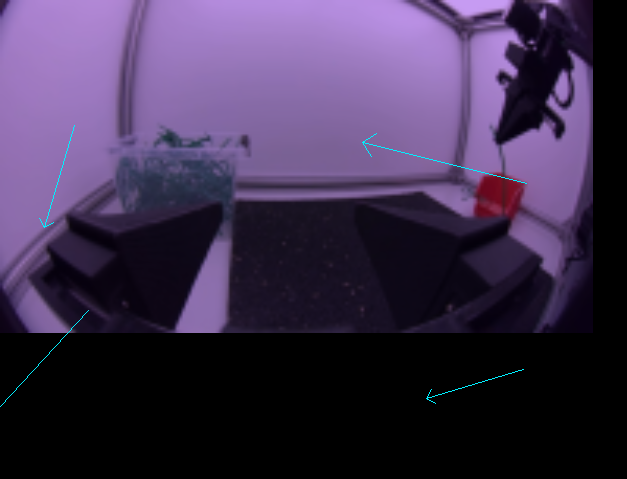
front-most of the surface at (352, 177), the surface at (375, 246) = the surface at (375, 246)
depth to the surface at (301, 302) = 22 cm
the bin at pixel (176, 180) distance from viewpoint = 31 cm
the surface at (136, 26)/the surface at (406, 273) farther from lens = the surface at (136, 26)
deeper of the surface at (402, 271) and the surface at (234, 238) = the surface at (234, 238)
